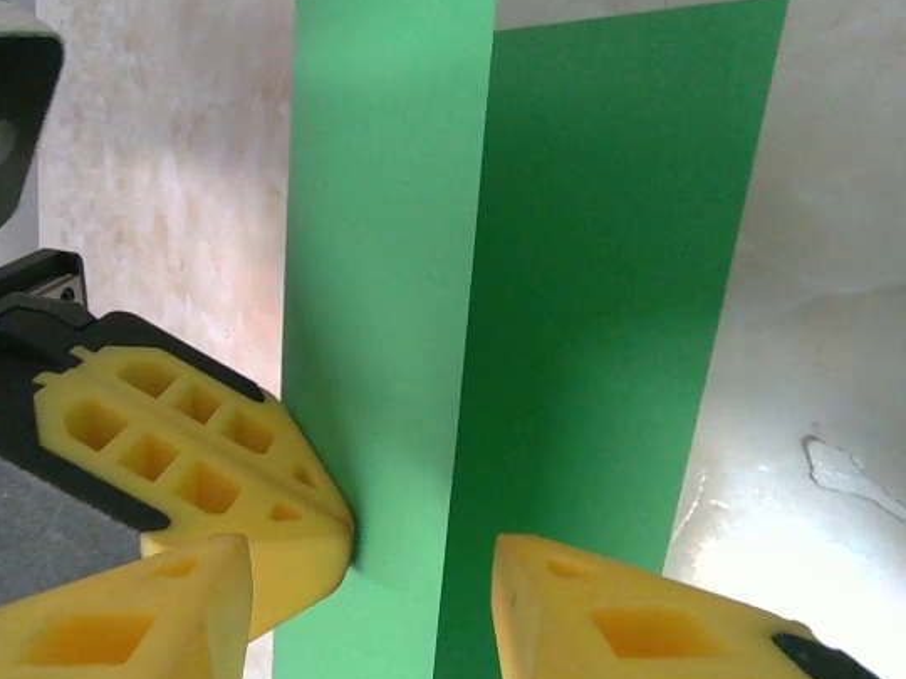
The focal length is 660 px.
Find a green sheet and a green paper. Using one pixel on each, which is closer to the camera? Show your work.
Green sheet: pixel (442, 295), depth ≈ 10.3 cm
Green paper: pixel (624, 128), depth ≈ 12.5 cm
Compare the depths: 10.3 < 12.5
Answer: green sheet
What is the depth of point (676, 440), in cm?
12.2
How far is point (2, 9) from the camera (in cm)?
10.9
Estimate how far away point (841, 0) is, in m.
0.097
